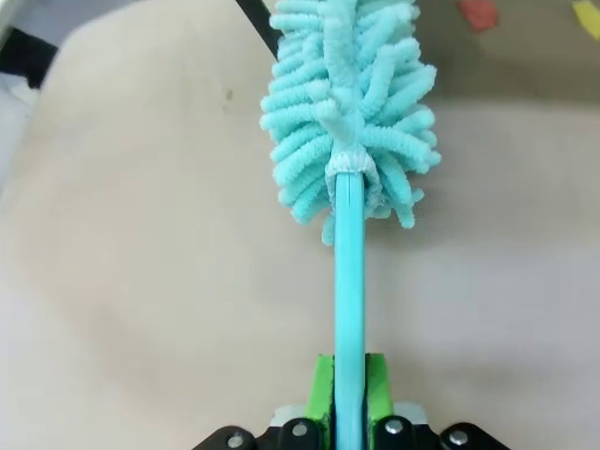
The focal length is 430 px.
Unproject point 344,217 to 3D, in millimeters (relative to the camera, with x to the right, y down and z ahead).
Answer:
(14, -2, 135)

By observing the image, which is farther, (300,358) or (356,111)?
(300,358)

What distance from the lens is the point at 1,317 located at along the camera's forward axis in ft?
1.156

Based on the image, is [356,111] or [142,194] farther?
[142,194]

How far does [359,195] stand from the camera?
0.137 meters

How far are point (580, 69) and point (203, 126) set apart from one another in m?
0.272

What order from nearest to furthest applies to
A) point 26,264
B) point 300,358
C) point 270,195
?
point 300,358 < point 270,195 < point 26,264

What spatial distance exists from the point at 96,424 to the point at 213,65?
11.82 inches

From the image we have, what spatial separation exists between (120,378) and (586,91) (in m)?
0.370

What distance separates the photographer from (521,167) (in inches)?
8.52

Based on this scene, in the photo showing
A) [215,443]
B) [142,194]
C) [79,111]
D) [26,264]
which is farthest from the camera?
[79,111]

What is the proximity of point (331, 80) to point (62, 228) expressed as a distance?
12.25 inches

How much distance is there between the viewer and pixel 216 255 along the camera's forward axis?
27.2 centimetres

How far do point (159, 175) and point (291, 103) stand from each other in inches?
7.84

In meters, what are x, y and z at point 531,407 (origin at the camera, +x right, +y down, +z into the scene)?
(0.115, 0.090, 0.175)

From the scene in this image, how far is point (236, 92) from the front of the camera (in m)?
0.314

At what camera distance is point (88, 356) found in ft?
0.950

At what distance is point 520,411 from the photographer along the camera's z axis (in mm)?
177

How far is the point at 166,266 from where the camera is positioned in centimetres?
28.5

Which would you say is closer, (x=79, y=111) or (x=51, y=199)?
(x=51, y=199)

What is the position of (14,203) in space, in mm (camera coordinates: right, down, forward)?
(-320, -29, 399)

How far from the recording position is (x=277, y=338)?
238 mm

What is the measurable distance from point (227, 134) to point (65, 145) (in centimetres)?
20.9
